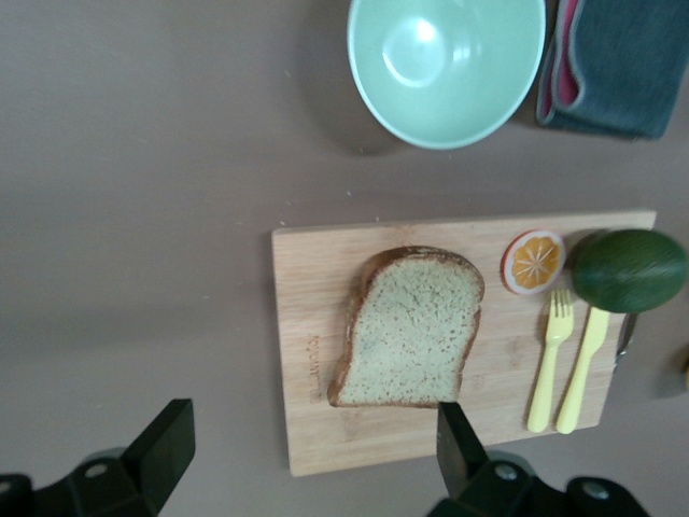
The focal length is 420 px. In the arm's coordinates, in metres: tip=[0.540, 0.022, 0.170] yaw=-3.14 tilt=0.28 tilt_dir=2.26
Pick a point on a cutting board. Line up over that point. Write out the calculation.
Cutting board: at (317, 261)
Spot straight below the gripper: (290, 270)
Error right in the picture ≈ 0.020 m
Error up in the picture ≈ 0.006 m
Picture right, in the arm's axes = (cos(yaw), sin(yaw)) = (cos(-3.14), sin(-3.14)) = (-1.000, -0.002)
Picture up, in the arm's axes = (-sin(yaw), cos(yaw)) = (0.002, -1.000)
Move = error right · picture right + error up · picture up = 0.020 · (-1.000, -0.002) + 0.006 · (0.002, -1.000) = (-0.020, -0.006) m
Target = tip + move = (0.540, 0.022) + (-0.020, -0.006) = (0.520, 0.016) m
Distance to move = √((-0.020)² + (-0.006)²) = 0.021 m
Already lined up (within 0.02 m)? 0.021 ≥ 0.02, so no
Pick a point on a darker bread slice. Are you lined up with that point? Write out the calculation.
Darker bread slice: at (415, 309)
Spot straight below the gripper: (290, 270)
Error right in the picture ≈ 0.095 m
Error up in the picture ≈ -0.035 m
Picture right, in the arm's axes = (cos(yaw), sin(yaw)) = (cos(-3.14), sin(-3.14)) = (-1.000, -0.002)
Picture up, in the arm's axes = (-sin(yaw), cos(yaw)) = (0.002, -1.000)
Move = error right · picture right + error up · picture up = 0.095 · (-1.000, -0.002) + (-0.035) · (0.002, -1.000) = (-0.095, 0.035) m
Target = tip + move = (0.540, 0.022) + (-0.095, 0.035) = (0.445, 0.057) m
Distance to move = √((-0.095)² + 0.035²) = 0.101 m
Lined up (within 0.02 m)? 0.101 ≥ 0.02, so no
